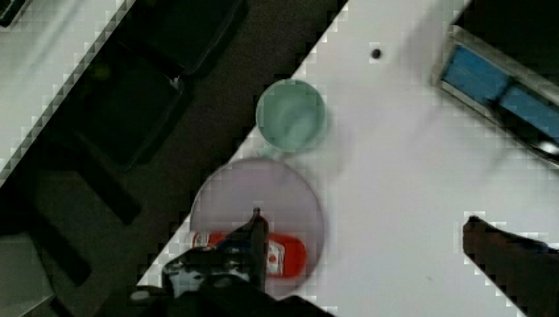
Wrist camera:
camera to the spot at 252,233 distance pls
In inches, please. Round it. 5 in
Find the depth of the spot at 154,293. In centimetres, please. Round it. 10 cm
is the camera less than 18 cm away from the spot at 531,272 Yes
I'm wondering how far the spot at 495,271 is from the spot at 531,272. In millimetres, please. 22 mm
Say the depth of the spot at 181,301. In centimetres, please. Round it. 10 cm
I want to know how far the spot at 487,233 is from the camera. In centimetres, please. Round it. 15 cm
